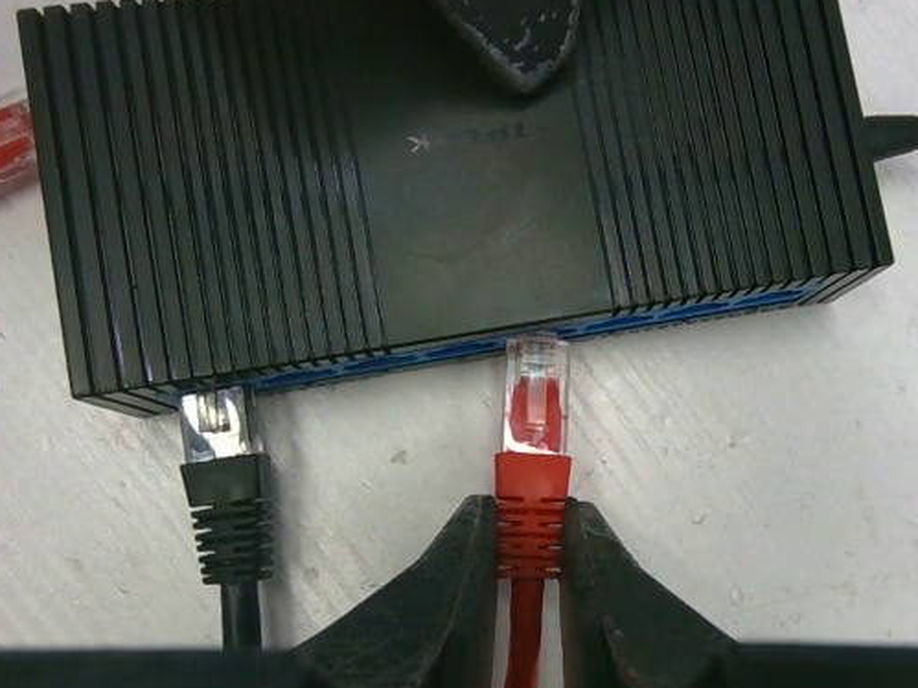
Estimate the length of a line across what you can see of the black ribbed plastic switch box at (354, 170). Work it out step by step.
Physical size ≈ 13.8 cm
Edge pixels: (47, 217), (857, 96)
Apparent size = √((857 − 47)² + (217 − 96)²) = 819 px
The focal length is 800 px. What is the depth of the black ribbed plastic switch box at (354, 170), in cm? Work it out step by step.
Distance = focal length × physical size ÷ apparent size = 800 × 13.8 ÷ 819 = 13.5 cm
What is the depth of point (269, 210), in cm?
13.1
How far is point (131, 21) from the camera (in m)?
0.131
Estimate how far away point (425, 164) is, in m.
0.134
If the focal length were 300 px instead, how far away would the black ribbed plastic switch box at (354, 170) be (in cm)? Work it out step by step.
Distance = focal length × physical size ÷ apparent size = 300 × 13.8 ÷ 819 = 5.1 cm
